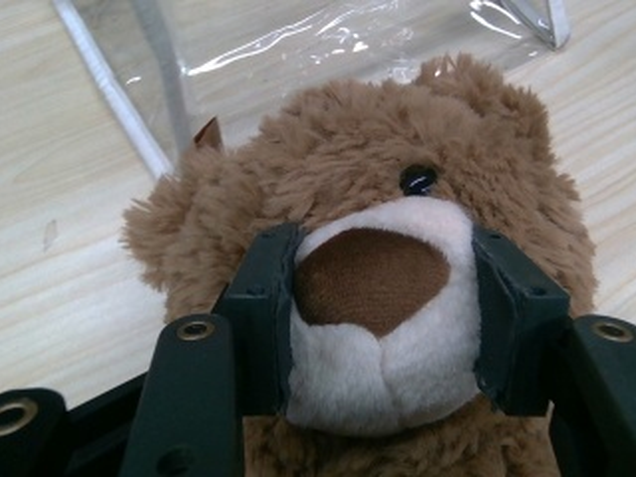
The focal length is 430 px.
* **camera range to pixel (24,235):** 21.9 cm
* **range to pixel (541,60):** 25.6 cm
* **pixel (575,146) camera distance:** 23.1 cm
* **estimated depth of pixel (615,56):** 25.6 cm
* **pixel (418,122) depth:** 12.0 cm
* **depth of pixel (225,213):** 11.8 cm
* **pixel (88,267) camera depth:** 21.1 cm
